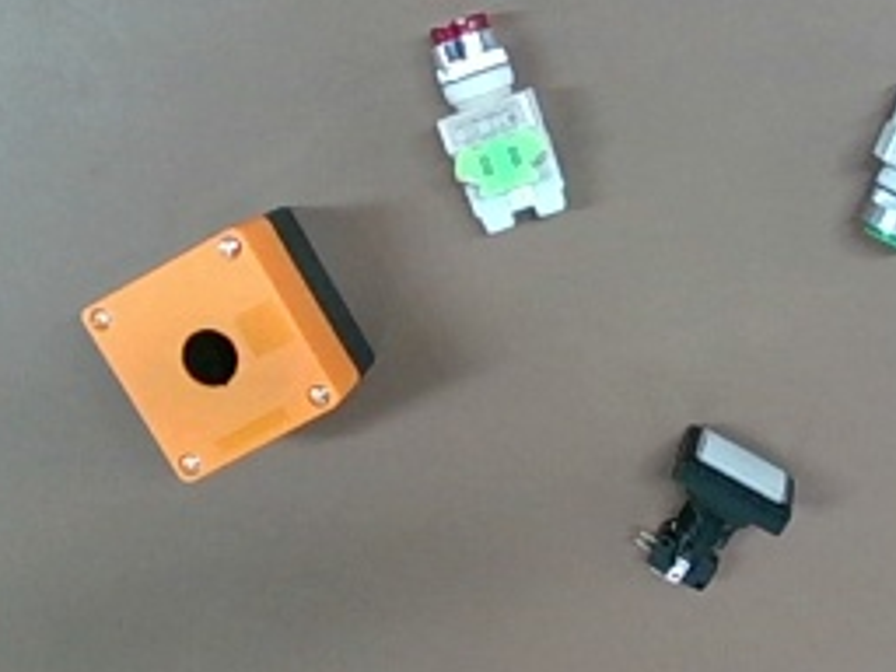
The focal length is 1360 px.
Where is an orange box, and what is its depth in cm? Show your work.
Pixel: (232, 348)
Opposite edges: (134, 403), (333, 286)
Size in the image = √((333 − 134)² + (403 − 286)²) = 231 px
Real size ≈ 8.8 cm
Depth = focal length × real size ÷ size in the image = 1360 × 8.8 ÷ 231 = 51.8 cm
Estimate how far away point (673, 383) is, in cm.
56.6
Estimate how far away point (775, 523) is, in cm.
54.5
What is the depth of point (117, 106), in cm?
55.2
